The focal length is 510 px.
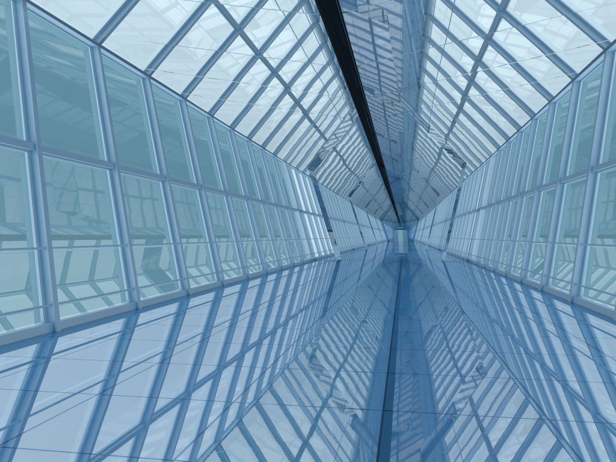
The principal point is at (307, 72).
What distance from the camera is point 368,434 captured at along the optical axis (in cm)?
290

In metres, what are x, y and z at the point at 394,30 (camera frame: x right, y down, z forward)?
(1.15, -0.55, 6.78)

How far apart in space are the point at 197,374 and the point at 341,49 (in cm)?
455

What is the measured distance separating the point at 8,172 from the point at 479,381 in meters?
46.4

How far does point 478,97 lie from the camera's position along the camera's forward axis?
11.4m

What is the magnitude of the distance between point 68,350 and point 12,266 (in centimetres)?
4107

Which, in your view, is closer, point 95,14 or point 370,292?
point 95,14

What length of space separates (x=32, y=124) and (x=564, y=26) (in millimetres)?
7978

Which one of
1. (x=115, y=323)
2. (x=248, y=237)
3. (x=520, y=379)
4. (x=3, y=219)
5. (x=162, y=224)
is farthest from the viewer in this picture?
(x=3, y=219)

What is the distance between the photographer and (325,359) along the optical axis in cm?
466

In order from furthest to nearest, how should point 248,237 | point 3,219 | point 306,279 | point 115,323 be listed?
point 3,219
point 248,237
point 306,279
point 115,323

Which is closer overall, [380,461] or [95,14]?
[380,461]

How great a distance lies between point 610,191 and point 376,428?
2610cm

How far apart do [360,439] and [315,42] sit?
481 centimetres

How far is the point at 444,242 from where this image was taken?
38.7 meters

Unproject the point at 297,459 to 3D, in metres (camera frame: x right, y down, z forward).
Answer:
(-0.05, 1.96, 2.58)

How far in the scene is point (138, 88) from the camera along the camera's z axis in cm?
4050

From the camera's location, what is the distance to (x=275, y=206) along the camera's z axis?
19.9m

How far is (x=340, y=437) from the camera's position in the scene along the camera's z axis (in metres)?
2.85

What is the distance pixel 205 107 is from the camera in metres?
13.9

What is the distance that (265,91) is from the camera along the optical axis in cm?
1051

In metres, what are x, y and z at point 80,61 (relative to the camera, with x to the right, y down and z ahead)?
(-19.81, -0.98, 44.43)

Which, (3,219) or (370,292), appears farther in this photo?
(3,219)
